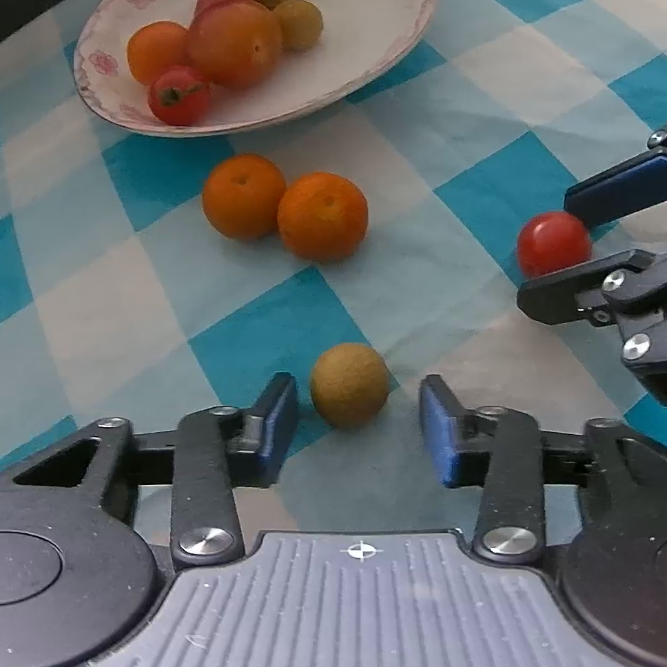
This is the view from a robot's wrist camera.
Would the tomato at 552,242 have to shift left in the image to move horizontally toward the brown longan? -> yes
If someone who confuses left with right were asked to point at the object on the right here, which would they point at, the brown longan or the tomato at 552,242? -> the brown longan
